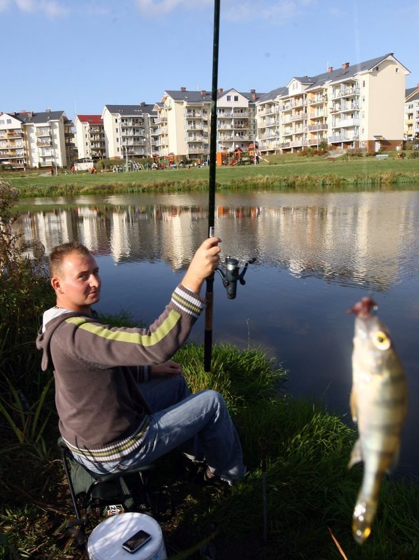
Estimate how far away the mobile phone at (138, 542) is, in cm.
227.3
